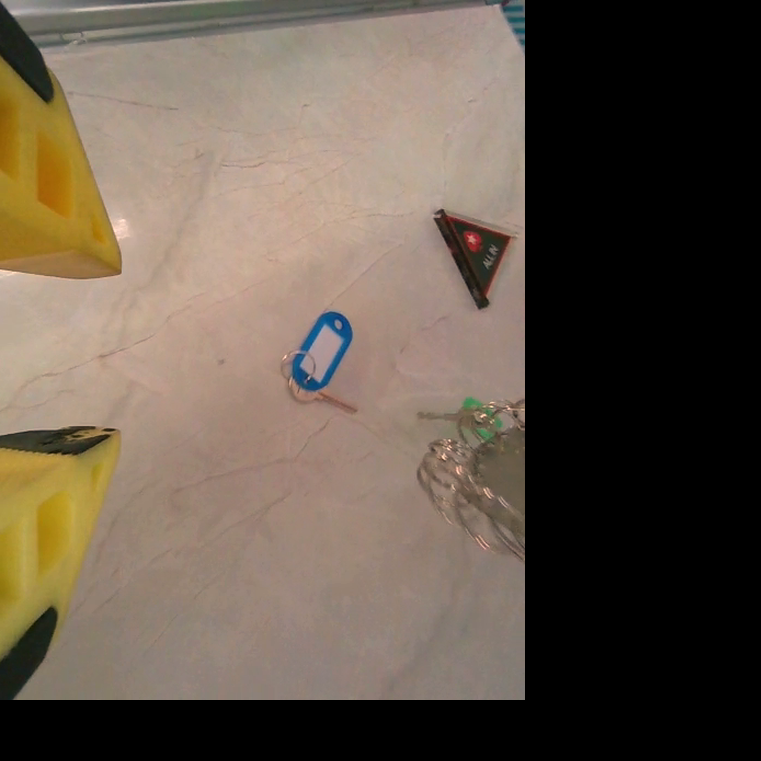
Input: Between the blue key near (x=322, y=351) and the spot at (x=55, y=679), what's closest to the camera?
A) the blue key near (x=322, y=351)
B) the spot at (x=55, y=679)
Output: B)
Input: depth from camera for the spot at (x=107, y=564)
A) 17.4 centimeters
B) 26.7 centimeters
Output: A)
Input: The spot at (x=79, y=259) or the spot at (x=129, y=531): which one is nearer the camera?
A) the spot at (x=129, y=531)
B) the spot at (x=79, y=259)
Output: B)
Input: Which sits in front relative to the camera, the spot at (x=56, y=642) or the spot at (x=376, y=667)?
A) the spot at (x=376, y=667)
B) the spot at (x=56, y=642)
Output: B)
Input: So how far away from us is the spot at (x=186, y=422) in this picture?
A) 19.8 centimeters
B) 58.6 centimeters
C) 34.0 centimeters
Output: A)
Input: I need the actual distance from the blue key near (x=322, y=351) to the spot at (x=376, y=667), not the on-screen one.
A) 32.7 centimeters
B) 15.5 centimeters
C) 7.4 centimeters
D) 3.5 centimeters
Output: B)
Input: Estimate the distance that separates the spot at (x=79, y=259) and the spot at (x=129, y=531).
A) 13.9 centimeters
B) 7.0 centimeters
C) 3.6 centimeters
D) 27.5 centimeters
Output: A)
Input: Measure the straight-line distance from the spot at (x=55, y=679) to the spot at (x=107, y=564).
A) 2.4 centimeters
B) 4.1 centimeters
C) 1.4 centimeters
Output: B)
